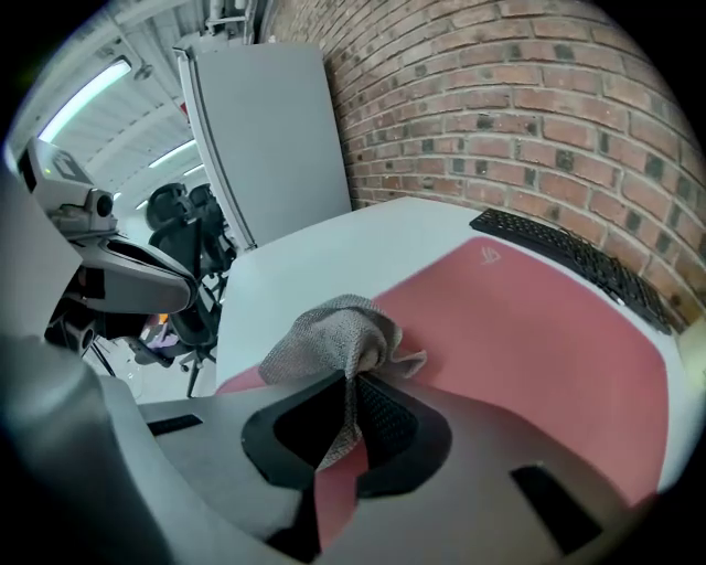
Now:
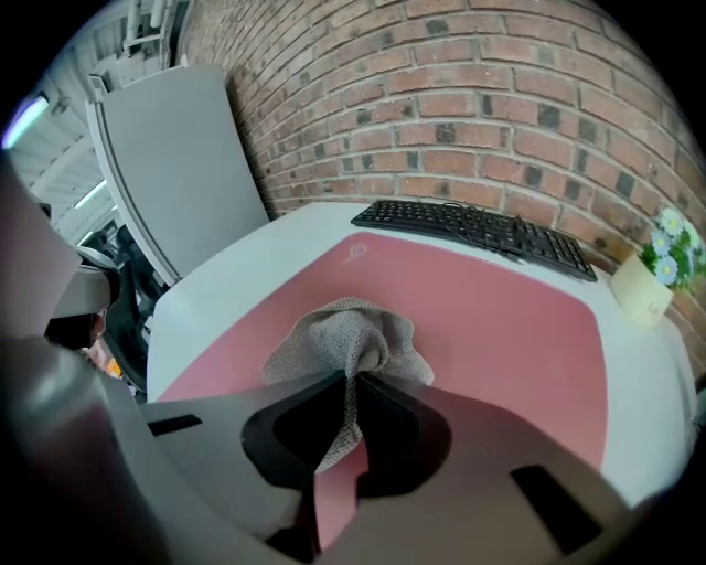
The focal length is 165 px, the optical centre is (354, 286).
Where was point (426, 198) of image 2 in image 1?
[535, 217]
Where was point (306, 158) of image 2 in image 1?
[409, 150]
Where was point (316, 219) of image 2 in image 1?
[421, 213]
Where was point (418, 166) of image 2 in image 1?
[534, 184]
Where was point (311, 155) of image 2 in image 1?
[417, 148]
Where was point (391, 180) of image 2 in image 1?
[503, 191]
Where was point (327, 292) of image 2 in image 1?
[476, 292]
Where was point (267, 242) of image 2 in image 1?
[372, 225]
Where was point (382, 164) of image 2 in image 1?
[497, 174]
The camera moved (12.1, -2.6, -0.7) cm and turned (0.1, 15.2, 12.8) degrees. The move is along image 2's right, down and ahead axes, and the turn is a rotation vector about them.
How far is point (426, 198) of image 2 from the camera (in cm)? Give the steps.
Same point in image 1: (535, 217)
Lens distortion: too large to triangulate
Estimated depth: about 34.4 cm
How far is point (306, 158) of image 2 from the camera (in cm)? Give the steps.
Same point in image 1: (409, 150)
Lens distortion: too large to triangulate
Estimated depth: about 46.5 cm
